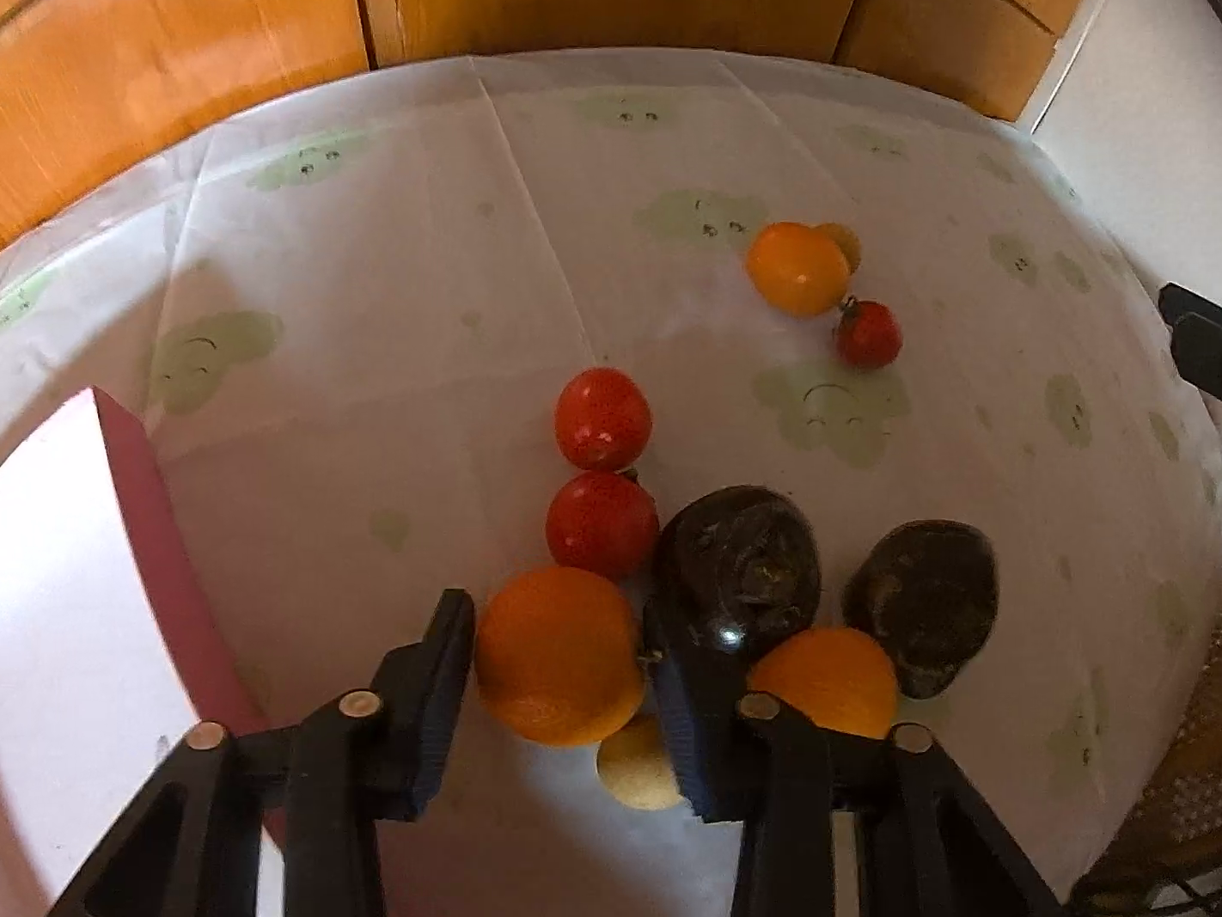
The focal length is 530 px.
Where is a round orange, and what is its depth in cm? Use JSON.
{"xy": [797, 266], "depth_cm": 16.2}
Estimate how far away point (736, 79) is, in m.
0.264
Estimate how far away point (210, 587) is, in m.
0.125
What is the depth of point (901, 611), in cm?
11.5
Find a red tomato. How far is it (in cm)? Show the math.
Pixel: (601, 518)
Endpoints: (549, 507), (656, 539)
Size in pixels = √((656 − 549)² + (539 − 507)²) = 112 px
True size ≈ 2.7 cm
Distance = focal length × true size ÷ size in pixels = 530 × 2.7 ÷ 112 = 12.8 cm
